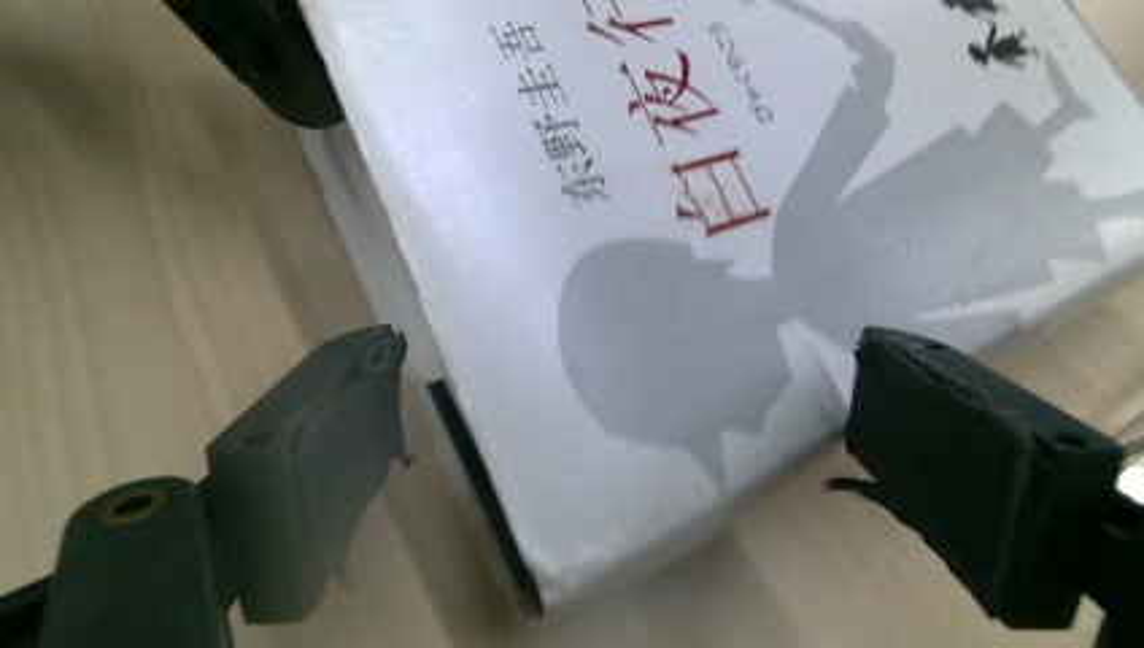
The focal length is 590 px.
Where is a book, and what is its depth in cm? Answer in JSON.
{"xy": [665, 187], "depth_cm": 10.7}
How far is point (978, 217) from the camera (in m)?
0.130
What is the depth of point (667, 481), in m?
0.093
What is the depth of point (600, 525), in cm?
8.8
